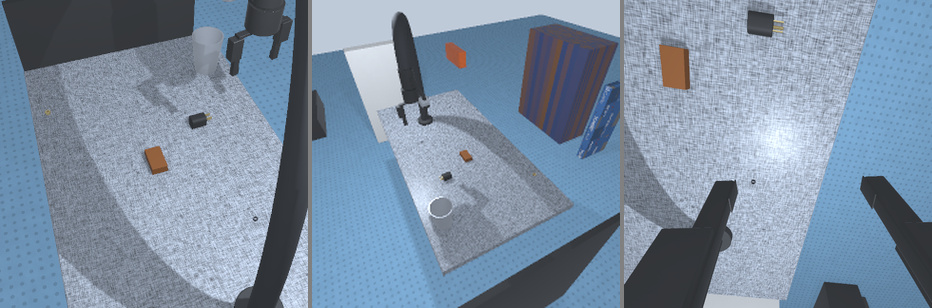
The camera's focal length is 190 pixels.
**For the log: distance between the charger at <762, 24> and pixel <777, 28> in cm?**
3 cm.

**Am I right that pixel <919, 160> is closer to the camera than pixel <768, 118>, or not?
1. No
2. Yes**
1. No

**Give me the depth of pixel <735, 166>.
1. 42 cm
2. 62 cm**
1. 42 cm

**I'm trying to tell which is farther from the camera, pixel <922, 155> or the block at <675, 67>.
1. the block at <675, 67>
2. pixel <922, 155>**
2. pixel <922, 155>

**distance from camera to the charger at <762, 24>?
1. 19 cm
2. 13 cm
3. 28 cm
4. 9 cm**
3. 28 cm

**Check the photo: how much farther is pixel <723, 179> than pixel <777, 28>?
1. 13 cm
2. 26 cm
3. 50 cm**
1. 13 cm

**Camera distance of pixel <663, 75>?
1. 56 cm
2. 11 cm
3. 32 cm
4. 19 cm**
3. 32 cm

